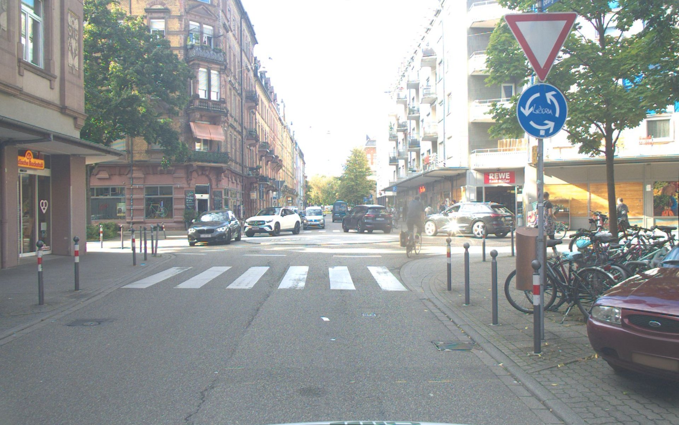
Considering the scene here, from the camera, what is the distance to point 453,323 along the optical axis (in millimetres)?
7922

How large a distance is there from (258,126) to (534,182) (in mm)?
38676

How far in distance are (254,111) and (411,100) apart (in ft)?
56.8

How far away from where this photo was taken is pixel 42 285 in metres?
10.1

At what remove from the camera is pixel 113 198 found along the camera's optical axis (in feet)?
130

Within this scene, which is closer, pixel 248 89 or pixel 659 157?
pixel 659 157

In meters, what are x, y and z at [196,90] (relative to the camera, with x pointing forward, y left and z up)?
(39.32, 10.23, 7.78)

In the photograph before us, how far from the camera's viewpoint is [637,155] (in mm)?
28565

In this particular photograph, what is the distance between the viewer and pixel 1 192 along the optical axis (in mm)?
13440

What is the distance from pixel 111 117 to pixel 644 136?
29089 millimetres

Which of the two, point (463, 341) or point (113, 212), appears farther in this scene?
point (113, 212)

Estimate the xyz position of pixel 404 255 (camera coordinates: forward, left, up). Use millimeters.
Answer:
(18004, -1879, -1397)

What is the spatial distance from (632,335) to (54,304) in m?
8.00

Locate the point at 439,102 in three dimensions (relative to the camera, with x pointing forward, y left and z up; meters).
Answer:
(41.18, -6.84, 7.33)

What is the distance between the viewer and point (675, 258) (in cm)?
559

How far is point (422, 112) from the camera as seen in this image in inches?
1917

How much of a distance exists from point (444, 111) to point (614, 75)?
92.7 feet

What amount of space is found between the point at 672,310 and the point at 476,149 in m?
31.3

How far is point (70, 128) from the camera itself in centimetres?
1743

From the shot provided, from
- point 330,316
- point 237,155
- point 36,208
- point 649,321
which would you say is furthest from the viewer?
point 237,155

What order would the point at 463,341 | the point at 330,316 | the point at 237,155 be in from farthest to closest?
the point at 237,155 → the point at 330,316 → the point at 463,341

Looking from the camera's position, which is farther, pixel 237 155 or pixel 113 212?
pixel 237 155

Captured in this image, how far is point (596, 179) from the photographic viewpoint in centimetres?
3119
